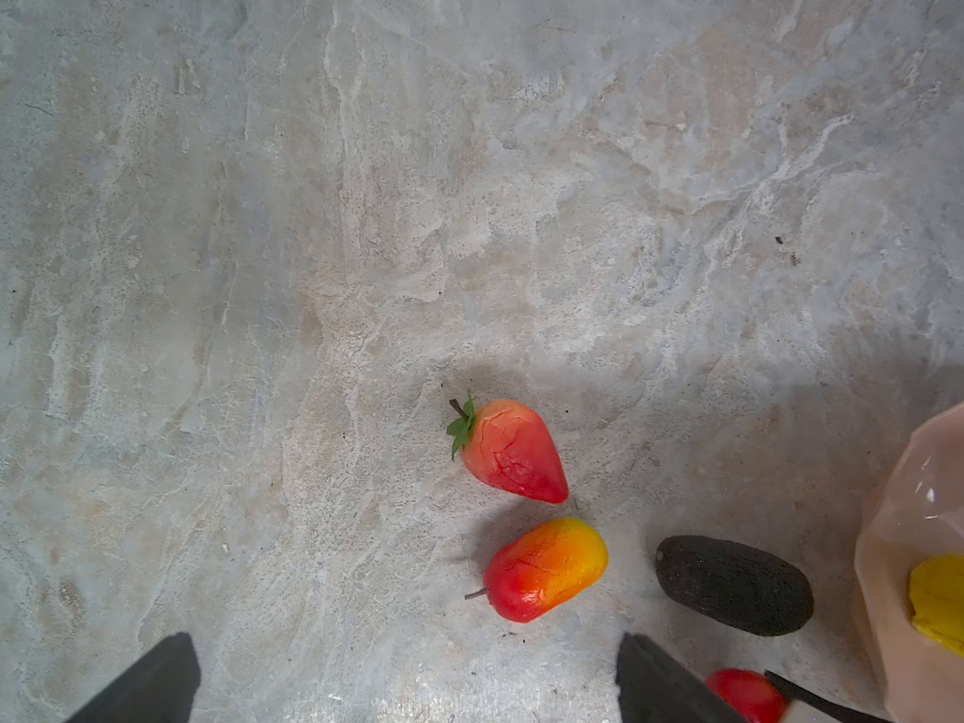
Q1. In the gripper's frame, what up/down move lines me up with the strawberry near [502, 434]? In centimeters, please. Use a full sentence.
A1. The gripper's vertical error to the strawberry near [502, 434], expressed in its own frame, is 5.9 cm down.

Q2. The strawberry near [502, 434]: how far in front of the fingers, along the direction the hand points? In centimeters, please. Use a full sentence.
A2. The forward distance from the fingertips along the approach axis to the strawberry near [502, 434] is 16.8 cm.

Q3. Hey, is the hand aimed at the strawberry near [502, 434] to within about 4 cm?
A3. no

